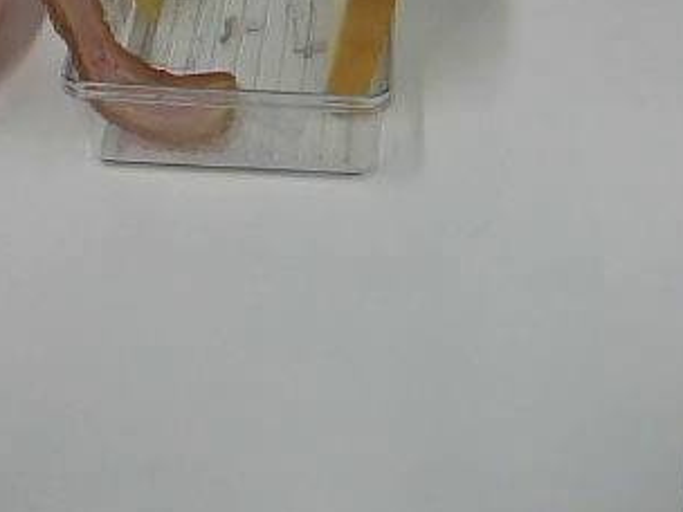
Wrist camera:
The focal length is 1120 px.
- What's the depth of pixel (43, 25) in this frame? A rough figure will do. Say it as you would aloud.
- fifty-four centimetres
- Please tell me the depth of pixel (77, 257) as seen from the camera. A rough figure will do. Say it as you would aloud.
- forty-five centimetres
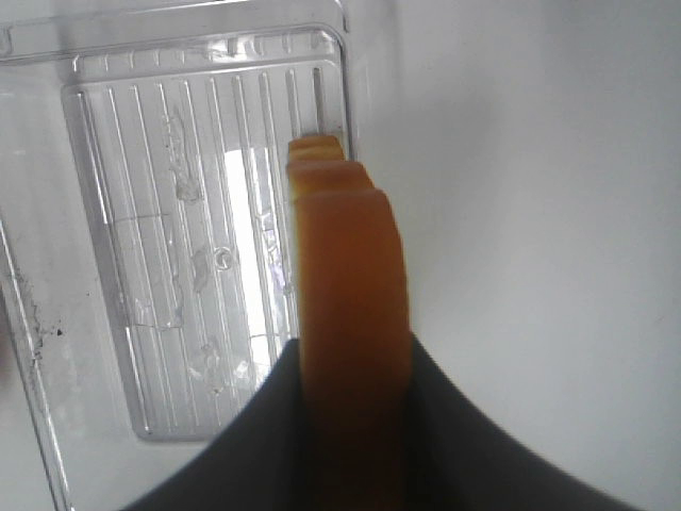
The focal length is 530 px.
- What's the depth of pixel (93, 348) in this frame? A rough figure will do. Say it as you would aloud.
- twenty-six centimetres
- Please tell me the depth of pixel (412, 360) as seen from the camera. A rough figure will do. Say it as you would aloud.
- ten centimetres
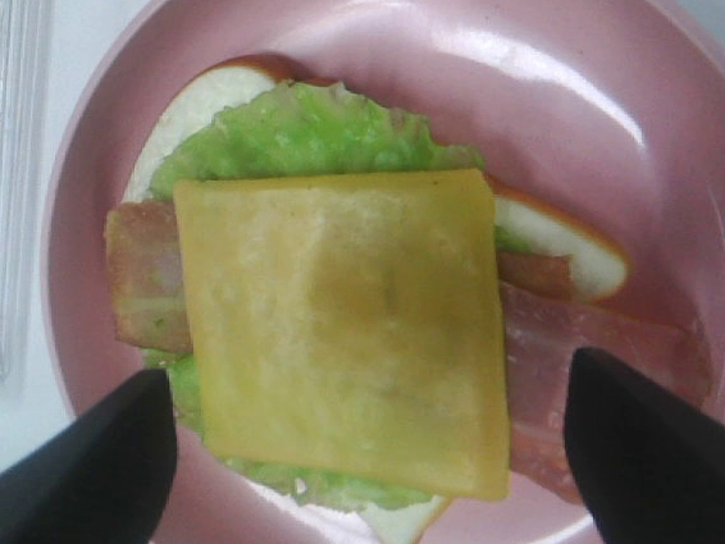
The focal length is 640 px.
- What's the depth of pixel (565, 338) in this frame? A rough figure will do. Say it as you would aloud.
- fifteen centimetres
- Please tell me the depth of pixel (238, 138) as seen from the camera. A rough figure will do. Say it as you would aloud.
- seventeen centimetres
